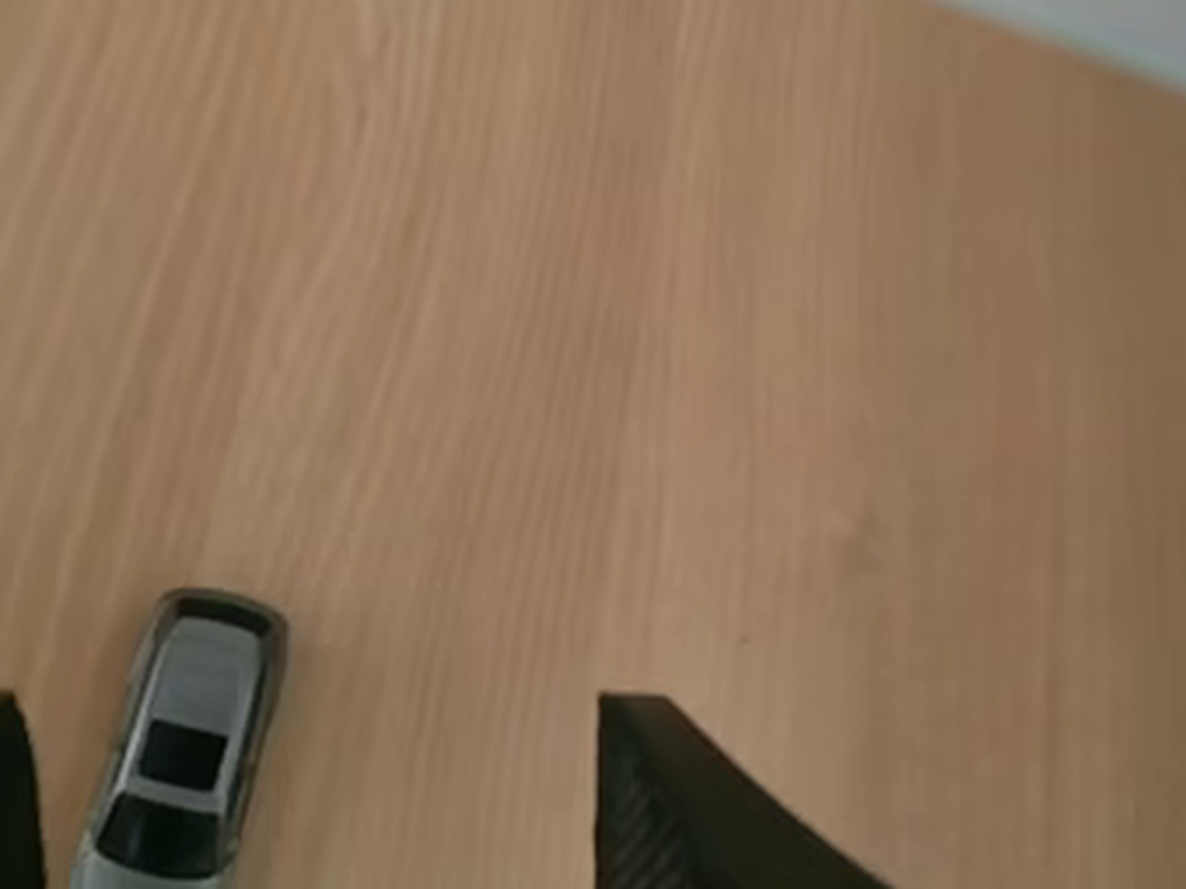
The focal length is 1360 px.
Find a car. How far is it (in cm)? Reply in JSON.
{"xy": [155, 862], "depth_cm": 22.9}
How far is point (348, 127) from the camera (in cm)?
31.1
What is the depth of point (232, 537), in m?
0.27
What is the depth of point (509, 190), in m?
0.32
